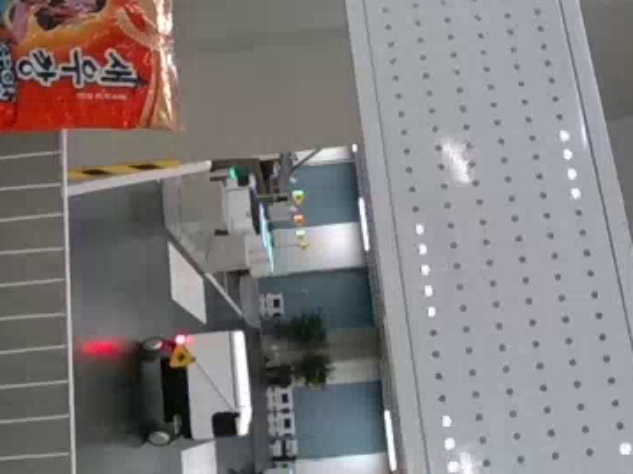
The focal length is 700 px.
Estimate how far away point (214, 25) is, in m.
1.693
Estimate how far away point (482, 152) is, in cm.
54.9
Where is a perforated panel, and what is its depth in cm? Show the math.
Location: (501, 180)
Opposite edges: (366, 194), (612, 161)
Apparent span = √((612 − 366)² + (194 − 161)²) = 248 px
Real span ≈ 19.6 cm
Depth = focal length × real span ÷ apparent span = 700 × 19.6 ÷ 248 = 55.3 cm
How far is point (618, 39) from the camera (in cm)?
182.8
